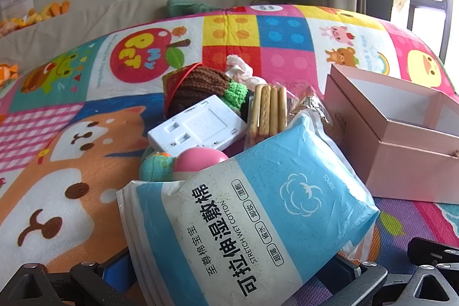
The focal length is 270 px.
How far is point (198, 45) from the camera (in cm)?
41.7
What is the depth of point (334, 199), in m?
0.109
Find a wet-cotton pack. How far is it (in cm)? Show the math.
Position in the image: (223, 244)
Edges: (223, 161), (281, 303)
Size in the image = √((281 - 223)² + (303 - 161)²) = 153 px
True size ≈ 6.3 cm
Distance from the camera = focal length · true size / size in the image = 270 · 6.3 / 153 = 11.1 cm
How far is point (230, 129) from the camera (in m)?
0.231
